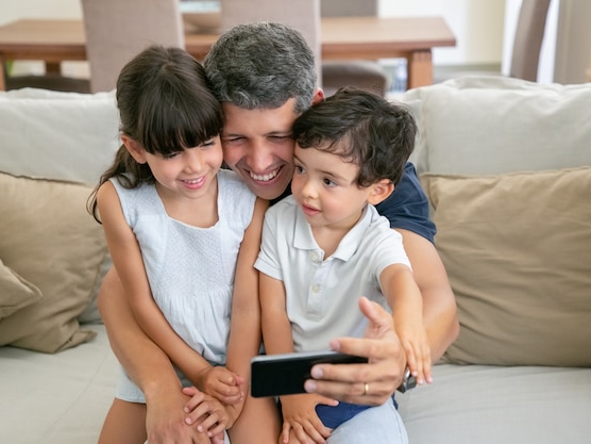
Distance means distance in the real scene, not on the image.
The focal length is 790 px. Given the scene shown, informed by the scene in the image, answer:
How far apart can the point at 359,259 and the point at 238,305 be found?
9.0 inches

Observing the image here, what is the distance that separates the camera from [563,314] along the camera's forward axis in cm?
169

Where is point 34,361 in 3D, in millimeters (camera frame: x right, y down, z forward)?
(-604, 322, 1822)

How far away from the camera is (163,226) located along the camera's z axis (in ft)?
4.56

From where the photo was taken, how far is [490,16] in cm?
560

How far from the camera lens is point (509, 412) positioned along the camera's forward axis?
1575 mm

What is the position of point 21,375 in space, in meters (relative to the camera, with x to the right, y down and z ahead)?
(-0.61, 0.34, 1.77)

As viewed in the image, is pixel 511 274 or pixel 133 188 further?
pixel 511 274

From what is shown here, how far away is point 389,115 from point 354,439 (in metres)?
0.54

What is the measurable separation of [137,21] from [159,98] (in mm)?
2129

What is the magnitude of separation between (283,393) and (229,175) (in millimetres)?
477

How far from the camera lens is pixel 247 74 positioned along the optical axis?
126cm

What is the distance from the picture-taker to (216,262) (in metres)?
1.40

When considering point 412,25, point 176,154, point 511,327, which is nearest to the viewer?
point 176,154

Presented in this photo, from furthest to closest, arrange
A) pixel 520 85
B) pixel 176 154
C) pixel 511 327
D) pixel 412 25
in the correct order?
pixel 412 25 > pixel 520 85 > pixel 511 327 > pixel 176 154

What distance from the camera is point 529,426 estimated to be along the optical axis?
1.53 metres

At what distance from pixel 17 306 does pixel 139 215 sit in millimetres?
567

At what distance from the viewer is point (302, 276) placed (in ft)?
4.48

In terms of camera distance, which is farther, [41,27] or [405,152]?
[41,27]

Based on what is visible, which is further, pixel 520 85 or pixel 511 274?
pixel 520 85

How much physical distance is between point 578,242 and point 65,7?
191 inches

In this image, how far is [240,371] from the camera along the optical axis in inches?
53.6

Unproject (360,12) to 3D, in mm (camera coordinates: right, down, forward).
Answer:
(332, -1064, 4021)
